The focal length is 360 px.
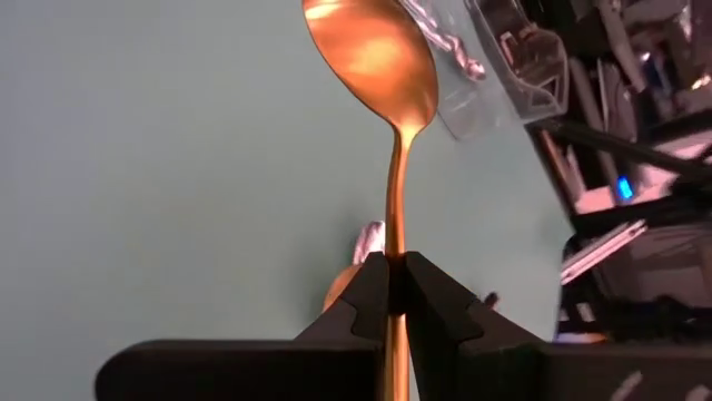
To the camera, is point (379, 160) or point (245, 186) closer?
point (245, 186)

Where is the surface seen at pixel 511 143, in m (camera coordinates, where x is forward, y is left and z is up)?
(0.514, -0.218, 0.088)

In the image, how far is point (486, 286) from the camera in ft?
1.18

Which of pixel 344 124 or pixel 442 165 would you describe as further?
pixel 442 165

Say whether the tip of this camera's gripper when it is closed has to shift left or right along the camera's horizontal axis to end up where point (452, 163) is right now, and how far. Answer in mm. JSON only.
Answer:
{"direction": "right", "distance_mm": 85}

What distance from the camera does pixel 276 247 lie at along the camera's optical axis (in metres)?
0.20

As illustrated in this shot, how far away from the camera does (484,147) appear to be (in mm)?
442

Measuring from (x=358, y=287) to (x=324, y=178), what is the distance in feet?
0.53

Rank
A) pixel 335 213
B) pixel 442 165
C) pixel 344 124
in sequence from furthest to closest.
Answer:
pixel 442 165 → pixel 344 124 → pixel 335 213

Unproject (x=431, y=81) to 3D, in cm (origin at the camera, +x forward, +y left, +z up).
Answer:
(9.9, -2.0, 3.4)

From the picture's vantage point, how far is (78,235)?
0.13 metres

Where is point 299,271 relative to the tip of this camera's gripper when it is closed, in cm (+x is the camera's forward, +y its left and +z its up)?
(9.2, 4.3, -1.8)

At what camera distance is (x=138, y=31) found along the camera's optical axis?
169mm

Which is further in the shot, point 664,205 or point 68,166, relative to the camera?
point 664,205

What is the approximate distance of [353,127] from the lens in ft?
0.88

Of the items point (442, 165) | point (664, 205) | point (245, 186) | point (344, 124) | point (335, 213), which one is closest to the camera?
point (245, 186)

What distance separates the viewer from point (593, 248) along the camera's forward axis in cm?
55.0

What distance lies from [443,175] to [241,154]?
0.21m

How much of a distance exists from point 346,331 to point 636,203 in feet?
2.14

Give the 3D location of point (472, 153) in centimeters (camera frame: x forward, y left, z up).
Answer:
(41.3, -13.0, 5.9)

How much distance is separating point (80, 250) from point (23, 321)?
0.03m

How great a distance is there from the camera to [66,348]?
12.3cm

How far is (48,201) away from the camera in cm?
13.0

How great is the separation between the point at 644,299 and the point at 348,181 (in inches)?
27.63

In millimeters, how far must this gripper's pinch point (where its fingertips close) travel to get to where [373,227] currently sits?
124

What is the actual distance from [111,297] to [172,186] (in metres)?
0.05

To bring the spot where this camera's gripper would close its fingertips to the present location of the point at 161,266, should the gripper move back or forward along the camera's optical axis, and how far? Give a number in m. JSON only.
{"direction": "forward", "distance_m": 0.042}
